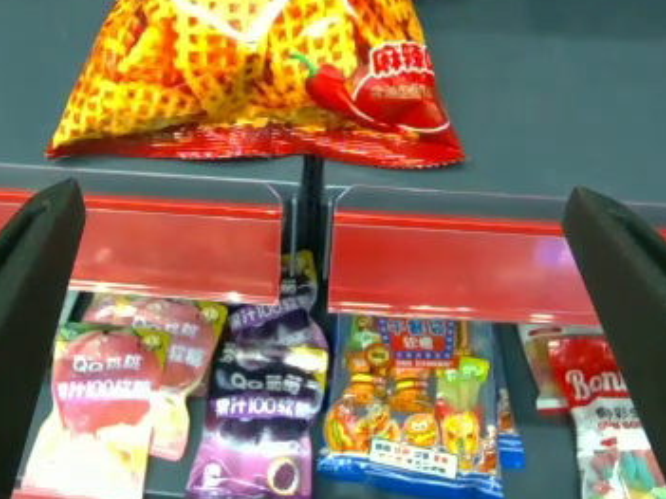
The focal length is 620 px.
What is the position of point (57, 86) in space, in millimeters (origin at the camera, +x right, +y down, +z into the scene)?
(-120, -71, 261)

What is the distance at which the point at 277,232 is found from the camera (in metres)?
0.228

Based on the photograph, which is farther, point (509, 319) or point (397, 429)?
point (397, 429)

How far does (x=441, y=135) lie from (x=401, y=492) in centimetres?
40.4

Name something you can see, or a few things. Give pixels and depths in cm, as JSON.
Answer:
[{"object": "red rail", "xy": [150, 232], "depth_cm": 22.8}]

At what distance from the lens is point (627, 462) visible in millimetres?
574

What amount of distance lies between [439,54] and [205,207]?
0.451 ft

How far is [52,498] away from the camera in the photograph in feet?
1.761

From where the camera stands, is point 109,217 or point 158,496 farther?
point 158,496

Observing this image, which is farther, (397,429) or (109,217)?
(397,429)

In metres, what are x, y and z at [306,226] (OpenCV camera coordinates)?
(-0.011, -0.008, 0.236)

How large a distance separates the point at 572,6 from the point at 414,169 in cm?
15.2

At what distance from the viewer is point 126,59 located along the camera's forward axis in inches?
7.91

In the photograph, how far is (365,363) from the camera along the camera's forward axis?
0.595 m

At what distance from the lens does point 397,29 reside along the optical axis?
0.220 metres

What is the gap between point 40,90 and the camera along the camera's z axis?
0.258 m

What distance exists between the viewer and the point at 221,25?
0.196 meters

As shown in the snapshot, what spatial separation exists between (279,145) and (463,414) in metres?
0.414
